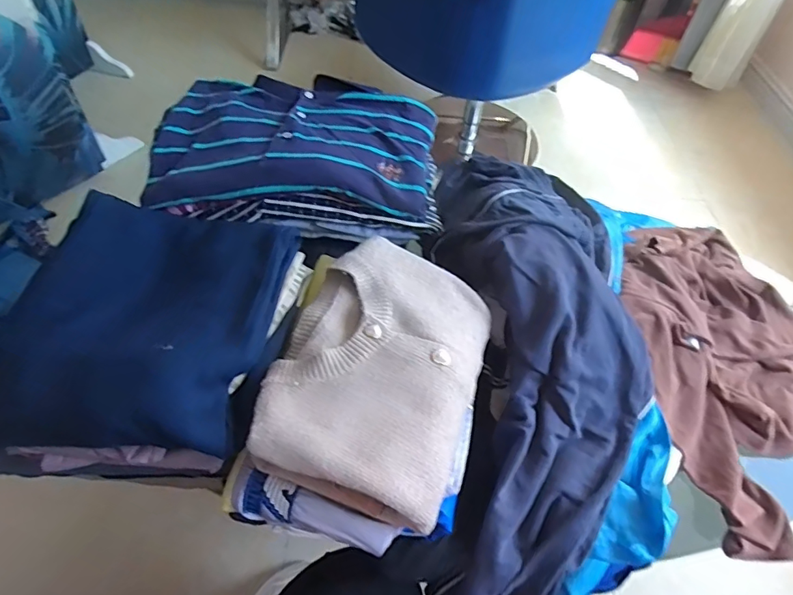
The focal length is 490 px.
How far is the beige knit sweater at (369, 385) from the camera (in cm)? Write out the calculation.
Edge pixels: (429, 261), (327, 498)
True size ≈ 25.6 cm
Size in the image = √((429 − 327)² + (498 − 261)²) = 258 px
Distance = focal length × true size ÷ size in the image = 490 × 25.6 ÷ 258 = 48.6 cm
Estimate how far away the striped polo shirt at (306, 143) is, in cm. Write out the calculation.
Edge pixels: (152, 139), (432, 159)
True size ≈ 36.4 cm
Size in the image = √((432 − 152)² + (159 − 139)²) = 281 px
Distance = focal length × true size ÷ size in the image = 490 × 36.4 ÷ 281 = 63.5 cm
